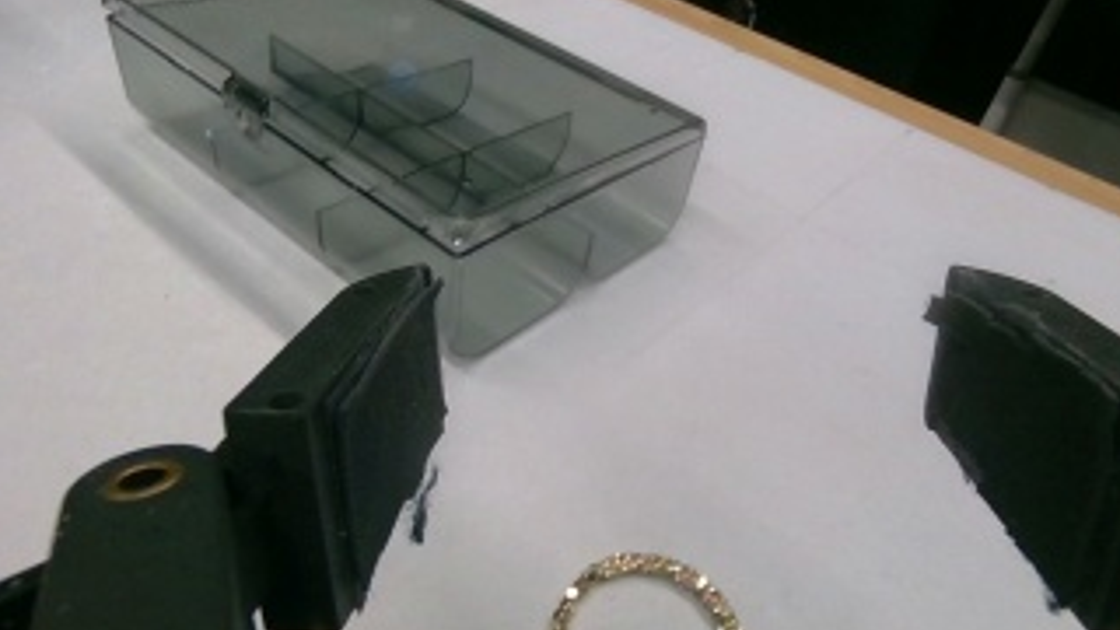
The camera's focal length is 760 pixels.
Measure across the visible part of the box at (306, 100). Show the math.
True span ≈ 20.4 cm
Opposite edges: (106, 0), (628, 261)
Apparent span = √((628 − 106)² + (261 − 0)²) = 584 px
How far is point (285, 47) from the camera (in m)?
0.311
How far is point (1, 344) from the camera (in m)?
0.203
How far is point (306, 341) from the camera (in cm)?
8.0
